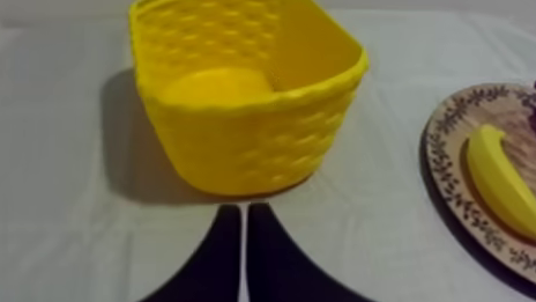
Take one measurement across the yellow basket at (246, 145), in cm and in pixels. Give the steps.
Actual size: about 17.4 cm
Edges: (143, 99), (365, 71)
Apparent size = sqrt((365 - 143)^2 + (99 - 71)^2) = 224 px
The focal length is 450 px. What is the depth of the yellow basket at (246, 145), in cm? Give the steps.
Distance = focal length * actual size / apparent size = 450 * 17.4 / 224 = 35.0 cm
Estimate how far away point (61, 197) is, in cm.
39.2
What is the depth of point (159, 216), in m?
0.38
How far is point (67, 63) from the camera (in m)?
0.58
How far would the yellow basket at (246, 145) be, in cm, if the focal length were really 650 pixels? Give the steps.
Distance = focal length * actual size / apparent size = 650 * 17.4 / 224 = 50.5 cm
